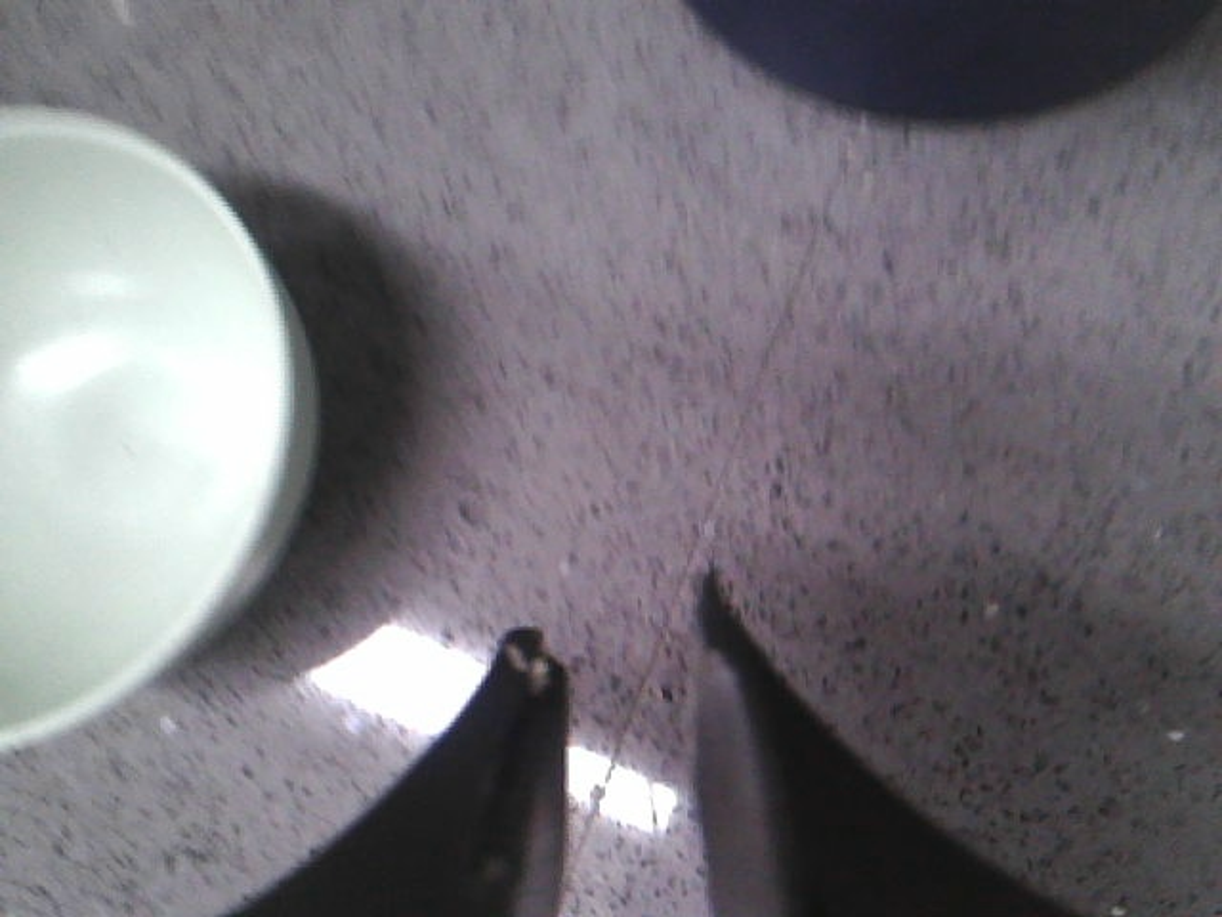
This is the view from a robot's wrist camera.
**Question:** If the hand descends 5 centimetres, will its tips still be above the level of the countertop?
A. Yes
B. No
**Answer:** A

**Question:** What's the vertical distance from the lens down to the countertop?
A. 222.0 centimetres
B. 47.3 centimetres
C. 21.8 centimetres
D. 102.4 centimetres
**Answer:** C

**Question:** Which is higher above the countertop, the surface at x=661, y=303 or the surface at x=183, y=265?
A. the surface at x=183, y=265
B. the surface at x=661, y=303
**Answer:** A

